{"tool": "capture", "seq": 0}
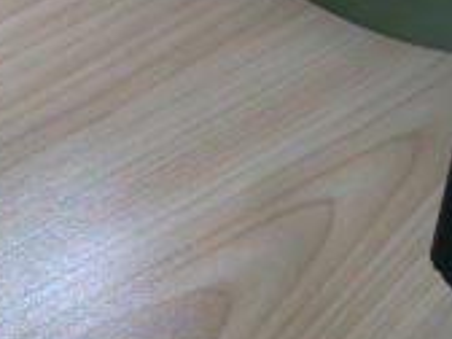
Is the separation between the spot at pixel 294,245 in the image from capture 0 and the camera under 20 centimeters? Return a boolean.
true

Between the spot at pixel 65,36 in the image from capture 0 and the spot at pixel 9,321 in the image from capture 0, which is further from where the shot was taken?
the spot at pixel 65,36 in the image from capture 0

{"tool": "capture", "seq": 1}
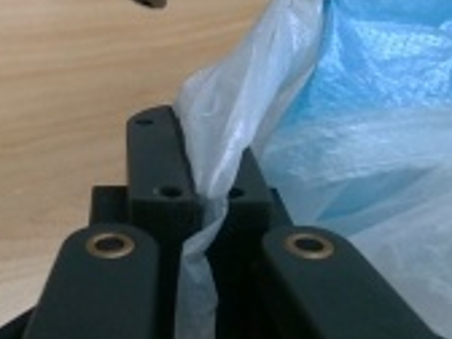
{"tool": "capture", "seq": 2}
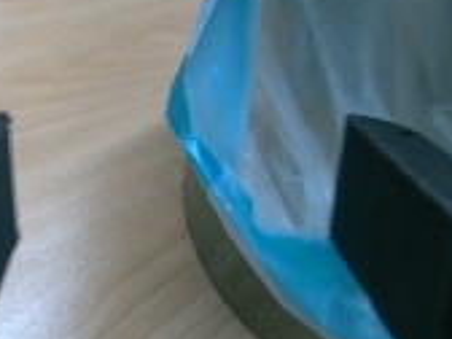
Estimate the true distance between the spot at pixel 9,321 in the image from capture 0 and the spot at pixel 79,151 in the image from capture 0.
4.6 centimeters

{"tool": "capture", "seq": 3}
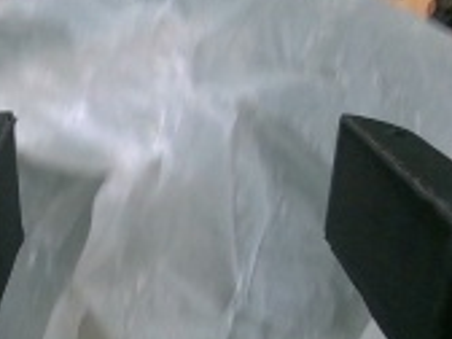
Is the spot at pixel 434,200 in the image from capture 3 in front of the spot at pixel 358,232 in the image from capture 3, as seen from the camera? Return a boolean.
true

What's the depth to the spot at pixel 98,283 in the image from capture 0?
12.6 centimeters

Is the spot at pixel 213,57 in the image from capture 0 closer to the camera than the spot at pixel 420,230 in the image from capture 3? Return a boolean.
false

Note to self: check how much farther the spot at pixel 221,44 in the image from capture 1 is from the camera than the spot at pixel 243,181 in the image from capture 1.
41.8 centimeters

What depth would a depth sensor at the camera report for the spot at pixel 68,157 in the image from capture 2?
24.4 centimeters

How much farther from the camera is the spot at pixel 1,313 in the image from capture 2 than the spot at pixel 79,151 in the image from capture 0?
5.0 centimeters

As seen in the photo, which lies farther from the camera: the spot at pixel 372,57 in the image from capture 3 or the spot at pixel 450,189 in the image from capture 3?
the spot at pixel 372,57 in the image from capture 3

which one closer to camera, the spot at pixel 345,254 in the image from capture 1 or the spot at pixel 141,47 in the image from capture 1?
the spot at pixel 345,254 in the image from capture 1

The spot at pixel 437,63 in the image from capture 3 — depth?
16.6 centimeters

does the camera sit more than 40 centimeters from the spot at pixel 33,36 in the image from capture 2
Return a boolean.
false

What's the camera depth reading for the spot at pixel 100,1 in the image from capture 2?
31.4 centimeters

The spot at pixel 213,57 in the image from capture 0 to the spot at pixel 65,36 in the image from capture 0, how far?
4.4 centimeters

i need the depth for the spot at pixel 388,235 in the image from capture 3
9.7 centimeters

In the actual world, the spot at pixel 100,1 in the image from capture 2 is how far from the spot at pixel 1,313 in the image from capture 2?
18.6 centimeters

